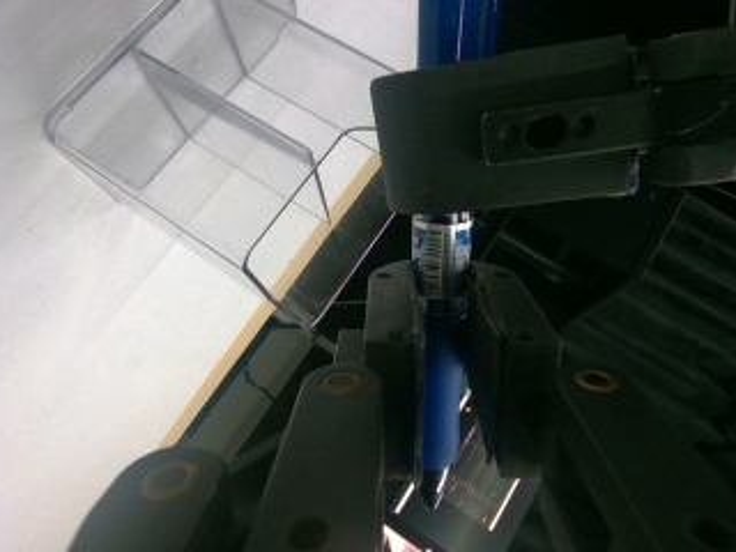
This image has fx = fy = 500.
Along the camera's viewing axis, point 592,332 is two hundred ninety-eight centimetres out.
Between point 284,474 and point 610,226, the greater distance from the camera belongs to point 610,226.
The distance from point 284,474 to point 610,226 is two hundred twenty-six centimetres.
